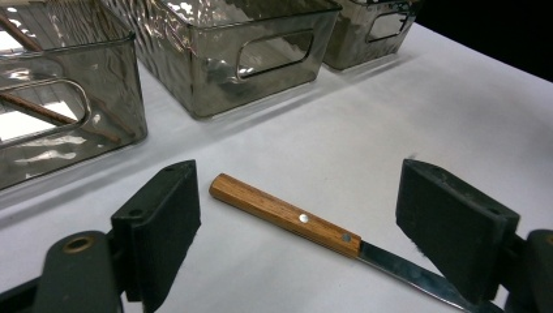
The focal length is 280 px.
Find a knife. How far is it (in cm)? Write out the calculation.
Location: (232, 192)
Edge pixels: (352, 257), (360, 238)
Apparent size = sqrt((360 - 352)**2 + (257 - 238)**2) = 21 px
Physical size ~ 1.2 cm
Depth = focal length * physical size / apparent size = 280 * 1.2 / 21 = 16.0 cm
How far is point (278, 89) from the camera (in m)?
0.27
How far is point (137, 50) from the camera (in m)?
0.26
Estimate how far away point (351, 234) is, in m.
0.17
